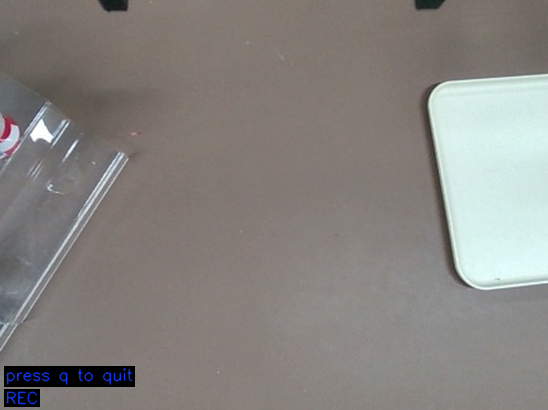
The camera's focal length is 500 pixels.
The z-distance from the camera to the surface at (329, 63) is sixty-four centimetres.
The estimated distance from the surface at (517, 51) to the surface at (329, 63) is twenty-five centimetres.
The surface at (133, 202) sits fifty-eight centimetres from the camera.
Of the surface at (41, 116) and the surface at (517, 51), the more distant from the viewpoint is the surface at (517, 51).
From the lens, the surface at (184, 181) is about fifty-nine centimetres away.
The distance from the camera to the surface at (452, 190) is sixty-three centimetres.
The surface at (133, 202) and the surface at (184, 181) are six centimetres apart.
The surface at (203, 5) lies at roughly sixty-two centimetres from the camera.
